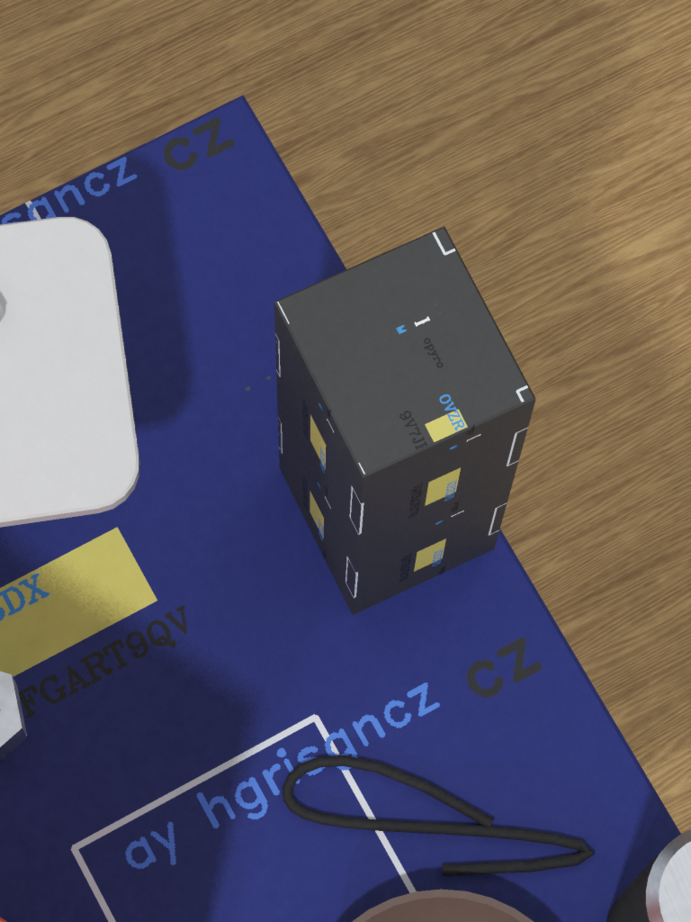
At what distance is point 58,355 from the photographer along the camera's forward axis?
92.1cm

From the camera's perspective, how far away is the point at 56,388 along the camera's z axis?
3.009 ft

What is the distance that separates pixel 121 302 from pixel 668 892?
364 mm

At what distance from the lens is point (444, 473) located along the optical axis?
2.912 feet

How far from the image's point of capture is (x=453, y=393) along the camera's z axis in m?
0.85

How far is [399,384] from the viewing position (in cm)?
85.2

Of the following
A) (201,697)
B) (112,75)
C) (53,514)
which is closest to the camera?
(53,514)

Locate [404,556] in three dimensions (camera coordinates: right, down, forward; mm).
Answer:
(23, 38, 977)

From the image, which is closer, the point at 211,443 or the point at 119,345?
the point at 119,345

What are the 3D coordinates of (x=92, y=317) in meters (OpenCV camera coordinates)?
(-0.094, -0.053, 0.926)

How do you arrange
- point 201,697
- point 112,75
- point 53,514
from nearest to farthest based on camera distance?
1. point 53,514
2. point 201,697
3. point 112,75

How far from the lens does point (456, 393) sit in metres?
0.85

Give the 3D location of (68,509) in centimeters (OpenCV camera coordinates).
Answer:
(-10.0, 1.7, 90.4)

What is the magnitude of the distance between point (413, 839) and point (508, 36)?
126.1 cm

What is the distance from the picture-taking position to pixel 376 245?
6.852ft

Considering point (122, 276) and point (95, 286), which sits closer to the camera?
point (95, 286)

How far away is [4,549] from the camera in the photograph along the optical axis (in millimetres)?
1037

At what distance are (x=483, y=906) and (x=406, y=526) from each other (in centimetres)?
15.8

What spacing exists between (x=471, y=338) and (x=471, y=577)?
0.658 feet

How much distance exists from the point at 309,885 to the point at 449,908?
60 mm

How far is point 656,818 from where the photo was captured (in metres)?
1.01

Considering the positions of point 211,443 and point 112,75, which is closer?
point 211,443

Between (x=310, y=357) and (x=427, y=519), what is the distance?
11.0cm
